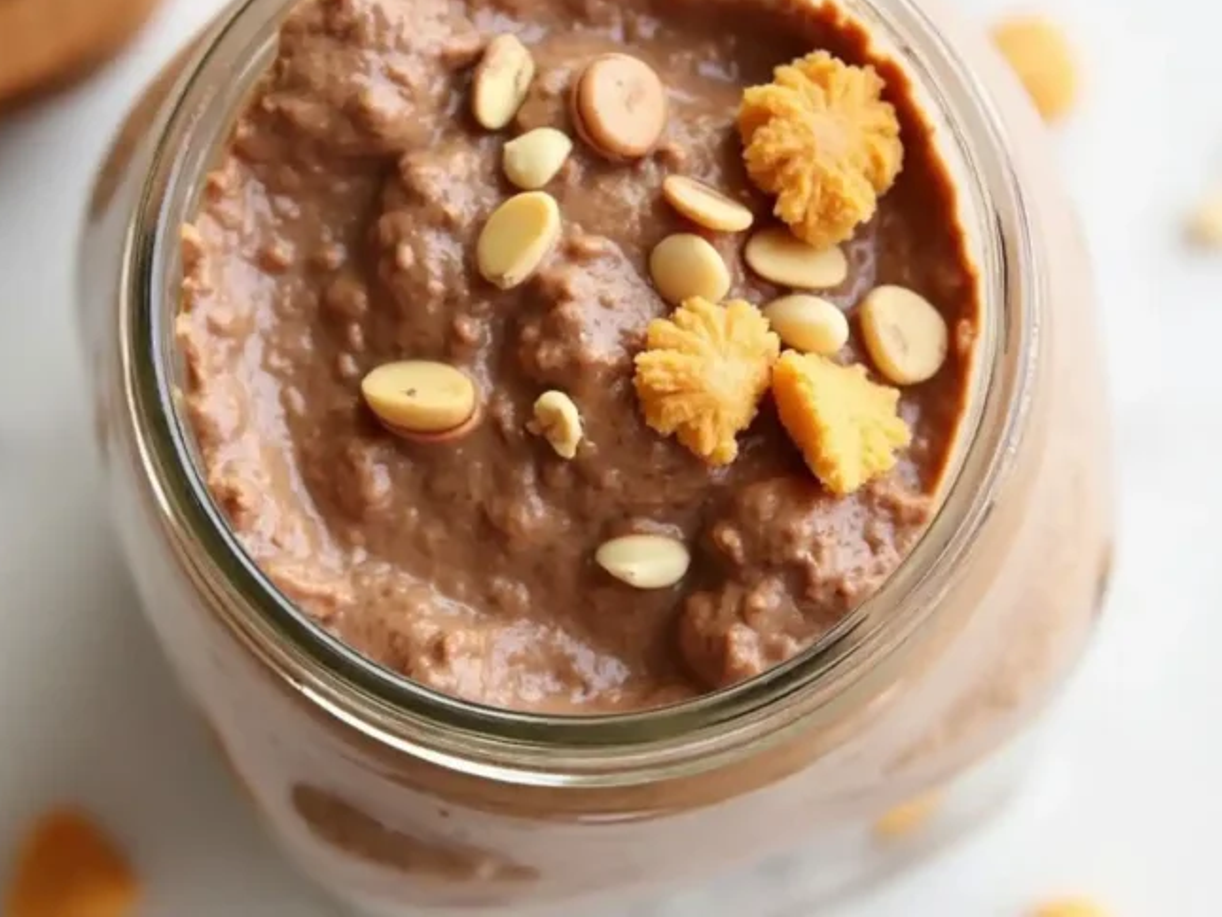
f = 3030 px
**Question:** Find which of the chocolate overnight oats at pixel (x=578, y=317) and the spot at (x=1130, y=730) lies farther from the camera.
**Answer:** The spot at (x=1130, y=730)

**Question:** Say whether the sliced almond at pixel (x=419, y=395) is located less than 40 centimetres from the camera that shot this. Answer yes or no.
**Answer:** Yes

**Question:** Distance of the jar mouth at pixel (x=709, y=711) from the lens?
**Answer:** Roughly 24.6 centimetres

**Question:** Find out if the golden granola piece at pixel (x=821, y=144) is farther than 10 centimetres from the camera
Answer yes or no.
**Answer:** Yes

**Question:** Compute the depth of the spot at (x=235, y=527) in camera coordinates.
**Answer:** Roughly 25.8 centimetres

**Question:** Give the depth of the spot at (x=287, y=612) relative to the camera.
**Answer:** Roughly 25.0 centimetres

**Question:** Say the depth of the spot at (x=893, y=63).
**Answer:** Roughly 26.9 centimetres

